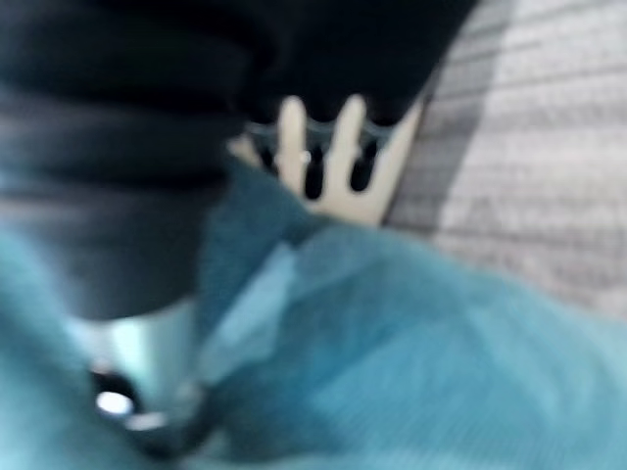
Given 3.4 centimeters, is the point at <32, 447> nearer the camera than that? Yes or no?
no

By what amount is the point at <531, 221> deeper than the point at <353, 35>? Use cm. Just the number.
26.1

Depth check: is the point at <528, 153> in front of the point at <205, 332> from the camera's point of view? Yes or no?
no

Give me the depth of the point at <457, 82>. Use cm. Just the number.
45.1

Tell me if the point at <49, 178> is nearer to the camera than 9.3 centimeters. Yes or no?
yes

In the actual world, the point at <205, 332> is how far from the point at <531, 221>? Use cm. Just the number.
35.2

